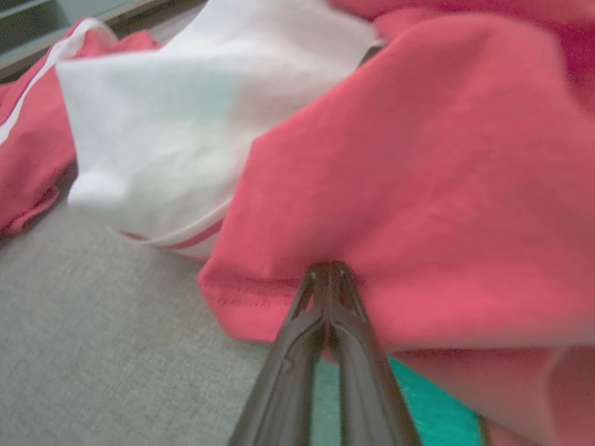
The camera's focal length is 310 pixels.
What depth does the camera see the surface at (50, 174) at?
18.4 cm
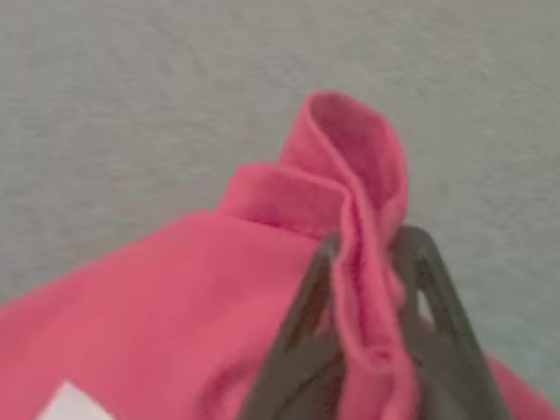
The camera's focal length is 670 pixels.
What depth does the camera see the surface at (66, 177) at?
20.6 cm
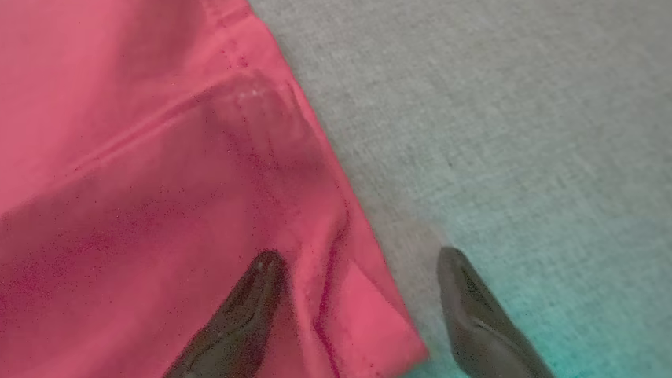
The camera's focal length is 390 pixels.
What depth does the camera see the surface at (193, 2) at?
15.0 cm
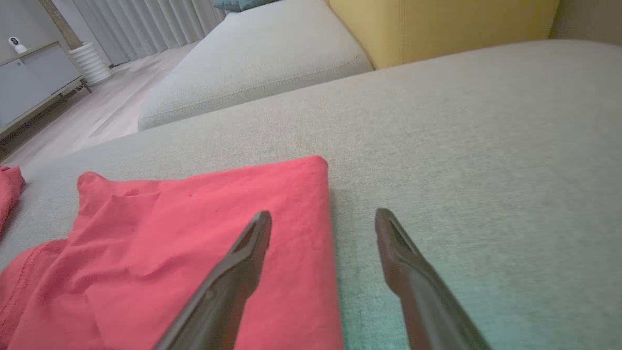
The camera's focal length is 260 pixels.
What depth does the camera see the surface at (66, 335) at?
12.2 cm
